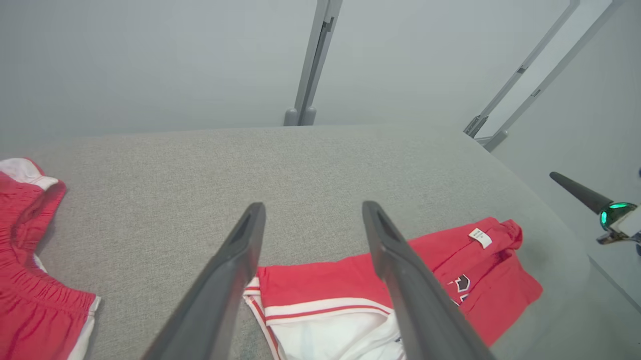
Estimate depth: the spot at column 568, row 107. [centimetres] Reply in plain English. From where the picture was taken, the spot at column 568, row 107 is about 94 cm away.
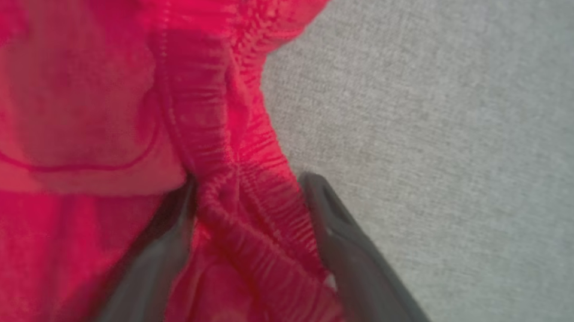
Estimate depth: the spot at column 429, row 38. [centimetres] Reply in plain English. From where the picture was taken, the spot at column 429, row 38 is about 10 cm away.
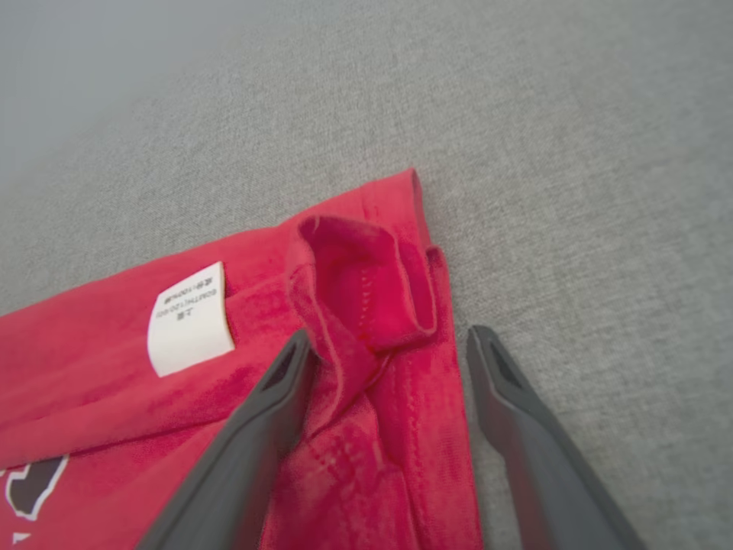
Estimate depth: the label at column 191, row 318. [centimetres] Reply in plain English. From where the picture was taken, the label at column 191, row 318 is about 11 cm away.
